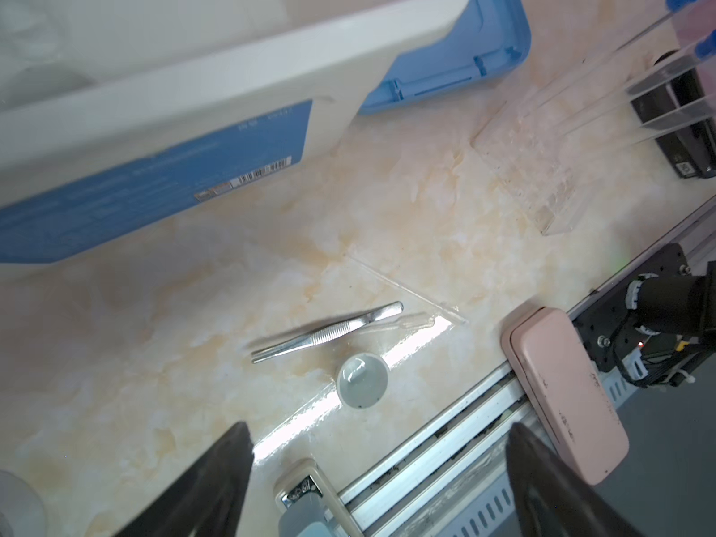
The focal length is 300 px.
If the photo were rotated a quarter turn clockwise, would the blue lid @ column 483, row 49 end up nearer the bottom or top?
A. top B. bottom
B.
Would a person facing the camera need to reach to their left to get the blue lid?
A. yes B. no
A.
